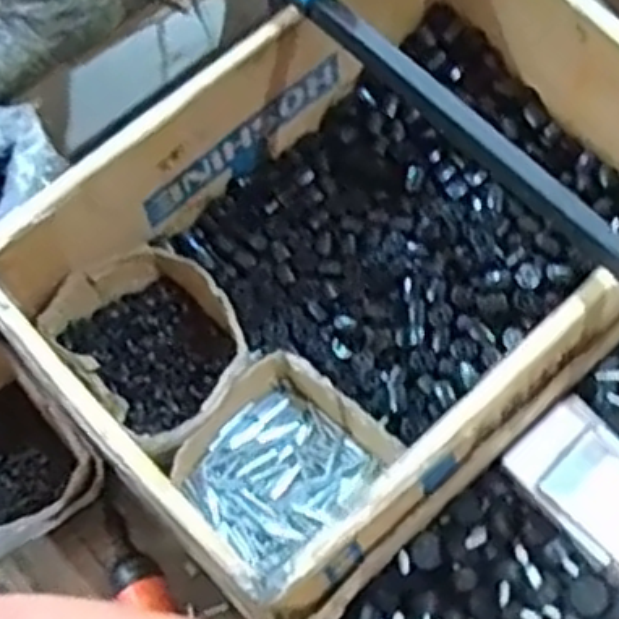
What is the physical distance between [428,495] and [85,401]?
252 millimetres

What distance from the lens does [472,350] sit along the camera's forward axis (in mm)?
858

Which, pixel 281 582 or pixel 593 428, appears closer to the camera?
pixel 281 582

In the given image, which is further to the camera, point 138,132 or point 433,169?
point 433,169

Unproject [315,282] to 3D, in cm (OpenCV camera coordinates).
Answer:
(0.6, -2.4, 91.7)

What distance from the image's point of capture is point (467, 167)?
961mm

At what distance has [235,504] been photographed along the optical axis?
0.822 m

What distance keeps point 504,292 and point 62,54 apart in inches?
16.71

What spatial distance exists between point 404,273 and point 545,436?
0.204m

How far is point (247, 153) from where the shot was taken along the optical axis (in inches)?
36.64

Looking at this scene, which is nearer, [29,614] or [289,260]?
[29,614]

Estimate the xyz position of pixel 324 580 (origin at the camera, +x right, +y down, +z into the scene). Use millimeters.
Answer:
(10, 187, 691)

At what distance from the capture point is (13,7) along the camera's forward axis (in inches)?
33.81

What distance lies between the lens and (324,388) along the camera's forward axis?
81.8 centimetres

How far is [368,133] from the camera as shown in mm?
948

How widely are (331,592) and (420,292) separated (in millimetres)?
302

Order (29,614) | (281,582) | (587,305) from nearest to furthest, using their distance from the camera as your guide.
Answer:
(29,614) < (281,582) < (587,305)

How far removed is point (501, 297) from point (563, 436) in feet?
0.457

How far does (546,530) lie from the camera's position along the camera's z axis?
2.539ft

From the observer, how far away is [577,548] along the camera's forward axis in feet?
2.517

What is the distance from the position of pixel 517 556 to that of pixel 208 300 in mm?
326

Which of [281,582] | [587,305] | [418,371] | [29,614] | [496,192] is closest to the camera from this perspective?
[29,614]

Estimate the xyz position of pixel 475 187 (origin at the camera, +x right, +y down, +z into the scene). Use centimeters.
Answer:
(15.6, -11.5, 94.8)
